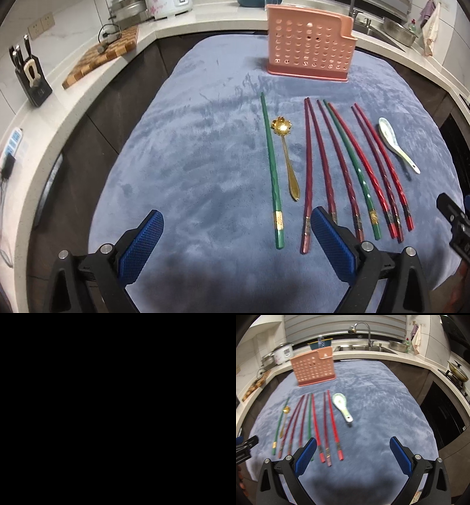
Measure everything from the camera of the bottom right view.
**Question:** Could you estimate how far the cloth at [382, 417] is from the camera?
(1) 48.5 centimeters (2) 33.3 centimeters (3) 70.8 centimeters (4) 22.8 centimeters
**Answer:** 4

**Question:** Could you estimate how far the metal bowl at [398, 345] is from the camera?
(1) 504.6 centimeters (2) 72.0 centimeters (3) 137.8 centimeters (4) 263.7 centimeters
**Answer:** 2

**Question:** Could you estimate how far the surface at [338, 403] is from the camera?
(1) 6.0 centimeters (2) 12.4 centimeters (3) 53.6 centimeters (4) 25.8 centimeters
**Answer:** 4

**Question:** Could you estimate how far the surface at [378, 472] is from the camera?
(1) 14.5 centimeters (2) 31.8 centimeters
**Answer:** 1

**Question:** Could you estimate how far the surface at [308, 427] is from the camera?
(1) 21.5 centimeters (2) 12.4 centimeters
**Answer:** 1

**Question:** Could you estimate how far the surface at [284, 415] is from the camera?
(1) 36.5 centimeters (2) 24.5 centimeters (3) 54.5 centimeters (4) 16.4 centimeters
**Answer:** 2

